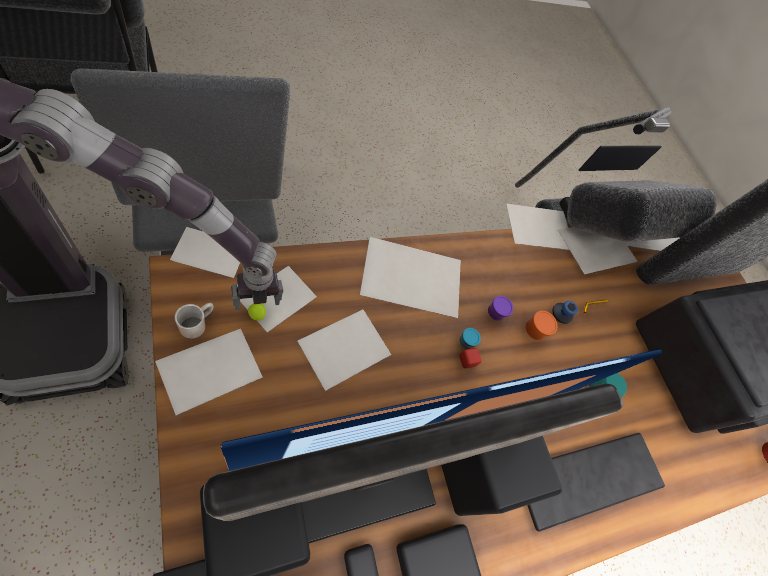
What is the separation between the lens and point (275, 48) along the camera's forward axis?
2.891 m

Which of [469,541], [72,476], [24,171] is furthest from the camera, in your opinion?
[72,476]

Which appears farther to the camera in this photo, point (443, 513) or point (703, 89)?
point (703, 89)

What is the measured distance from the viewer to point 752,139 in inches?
124.07

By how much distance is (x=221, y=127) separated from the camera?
117.5 centimetres

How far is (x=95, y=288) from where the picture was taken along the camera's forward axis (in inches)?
65.91

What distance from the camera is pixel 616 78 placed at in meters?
3.819

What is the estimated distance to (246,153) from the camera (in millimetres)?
1279

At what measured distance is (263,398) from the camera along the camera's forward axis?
116.2cm

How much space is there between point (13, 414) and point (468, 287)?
5.552ft

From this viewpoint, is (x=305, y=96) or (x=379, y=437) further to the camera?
(x=305, y=96)

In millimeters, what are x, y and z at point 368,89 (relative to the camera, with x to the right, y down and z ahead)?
(-101, -1293, 2943)

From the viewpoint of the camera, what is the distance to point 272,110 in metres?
1.167

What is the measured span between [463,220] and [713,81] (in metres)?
2.391

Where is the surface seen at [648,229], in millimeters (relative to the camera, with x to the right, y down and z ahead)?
(866, -191, 1478)

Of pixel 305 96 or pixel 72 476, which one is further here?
pixel 305 96

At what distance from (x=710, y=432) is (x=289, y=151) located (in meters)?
2.280

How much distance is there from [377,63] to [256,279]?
2.561 metres

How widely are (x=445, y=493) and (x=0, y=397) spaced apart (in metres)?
1.552

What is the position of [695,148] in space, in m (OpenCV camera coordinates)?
(2.430, -1.088, 3.524)

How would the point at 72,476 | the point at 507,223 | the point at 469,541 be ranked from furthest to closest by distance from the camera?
the point at 507,223 → the point at 72,476 → the point at 469,541

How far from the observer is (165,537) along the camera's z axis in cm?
97.7

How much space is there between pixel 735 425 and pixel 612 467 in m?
0.420
